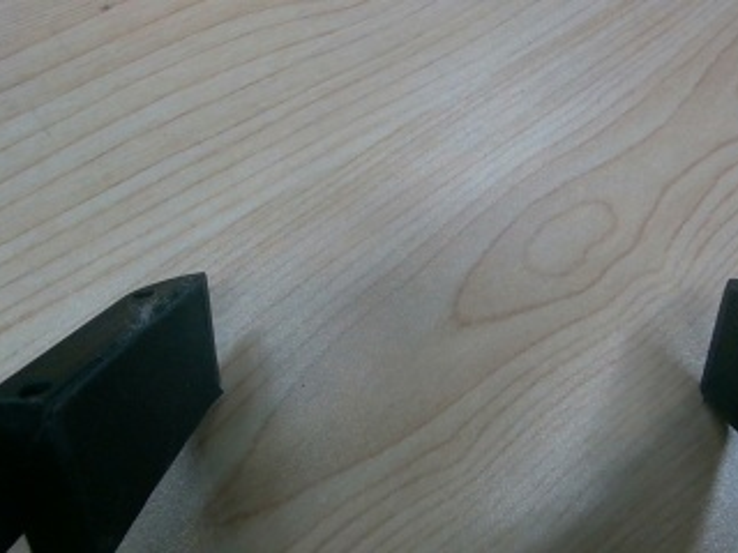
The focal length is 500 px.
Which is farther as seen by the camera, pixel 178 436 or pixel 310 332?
pixel 310 332

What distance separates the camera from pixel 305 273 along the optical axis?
0.363 feet

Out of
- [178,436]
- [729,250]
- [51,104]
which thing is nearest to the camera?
[178,436]

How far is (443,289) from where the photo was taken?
0.106 meters

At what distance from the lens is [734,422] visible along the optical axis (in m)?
0.076

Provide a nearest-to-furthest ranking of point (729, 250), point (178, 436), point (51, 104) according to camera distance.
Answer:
point (178, 436), point (729, 250), point (51, 104)

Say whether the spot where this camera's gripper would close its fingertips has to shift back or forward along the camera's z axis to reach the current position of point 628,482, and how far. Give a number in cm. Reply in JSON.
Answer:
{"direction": "back", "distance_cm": 2.3}

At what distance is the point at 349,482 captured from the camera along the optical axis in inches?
3.68

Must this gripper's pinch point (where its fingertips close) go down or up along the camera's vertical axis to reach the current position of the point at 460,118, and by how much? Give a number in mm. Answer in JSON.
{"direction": "up", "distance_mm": 47}

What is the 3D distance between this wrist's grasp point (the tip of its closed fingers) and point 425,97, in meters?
0.056

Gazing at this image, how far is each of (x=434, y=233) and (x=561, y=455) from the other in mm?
52

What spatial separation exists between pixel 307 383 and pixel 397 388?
18 millimetres

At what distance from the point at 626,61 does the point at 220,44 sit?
0.363ft

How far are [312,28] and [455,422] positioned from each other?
11.2 centimetres

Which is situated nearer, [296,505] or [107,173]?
[296,505]

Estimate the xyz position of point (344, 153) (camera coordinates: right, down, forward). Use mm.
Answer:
(-6, -30, 122)

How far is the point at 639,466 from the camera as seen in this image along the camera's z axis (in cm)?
9.1

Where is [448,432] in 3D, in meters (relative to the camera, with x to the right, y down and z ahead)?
(0.015, 0.030, 0.095)

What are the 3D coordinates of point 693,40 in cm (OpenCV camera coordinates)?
(9.0, -6.6, 13.1)

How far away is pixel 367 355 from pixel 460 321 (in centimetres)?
2.0

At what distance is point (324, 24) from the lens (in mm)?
141

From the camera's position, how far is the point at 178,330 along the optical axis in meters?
0.078

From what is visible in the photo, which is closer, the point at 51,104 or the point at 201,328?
the point at 201,328

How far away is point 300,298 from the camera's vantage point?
0.356 ft

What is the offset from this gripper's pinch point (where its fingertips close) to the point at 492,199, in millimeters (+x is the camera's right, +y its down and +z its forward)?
(9, -25, 2)

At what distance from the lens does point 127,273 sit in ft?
0.371
